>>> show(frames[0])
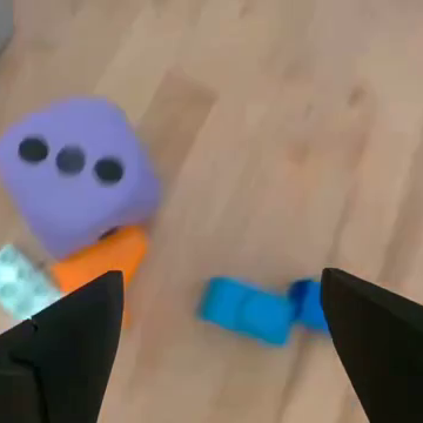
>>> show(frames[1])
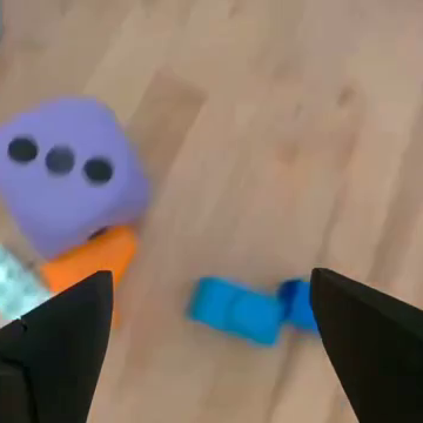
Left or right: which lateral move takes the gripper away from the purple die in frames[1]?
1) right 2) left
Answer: 1) right
